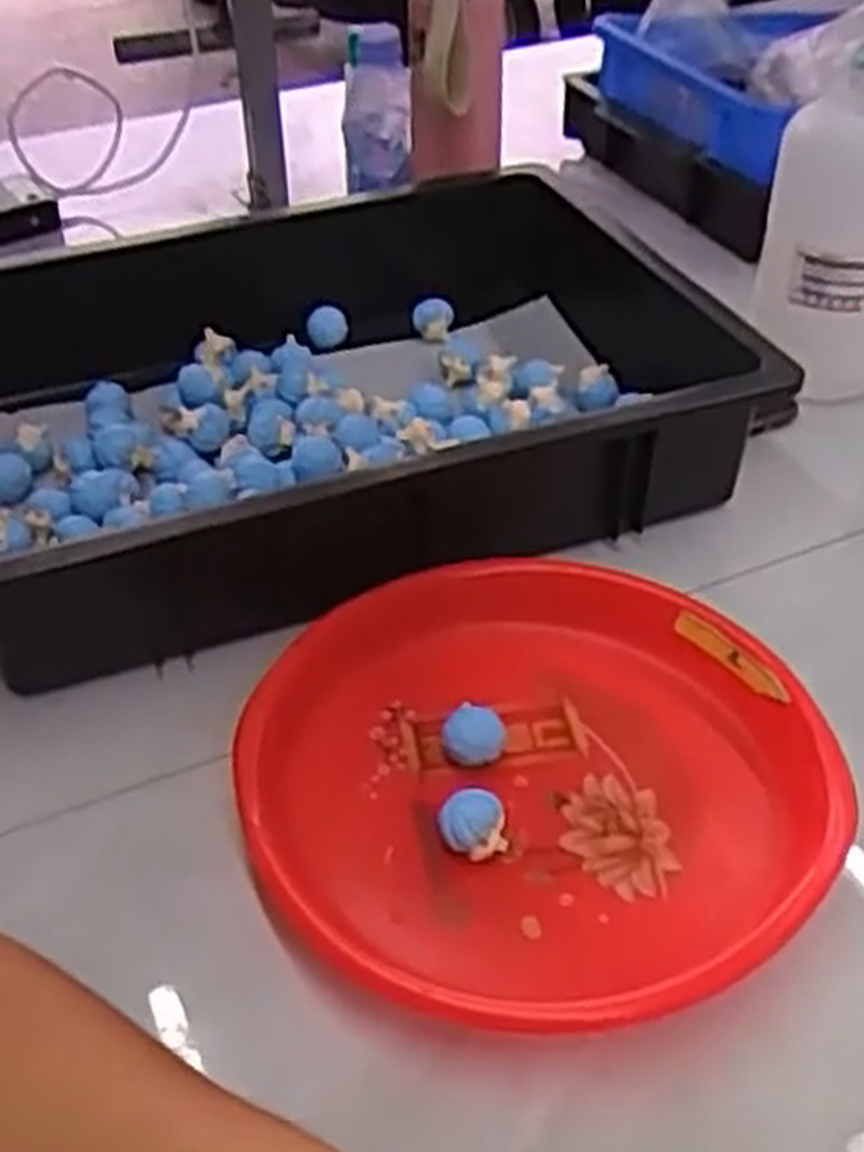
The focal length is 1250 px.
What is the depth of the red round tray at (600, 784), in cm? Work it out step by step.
Edge pixels: (232, 792), (855, 792)
Physical size ≈ 27.6 cm
Apparent size = 855 - 232 = 623 px
Distance from the camera = focal length · physical size / apparent size = 1250 · 27.6 / 623 = 55.4 cm
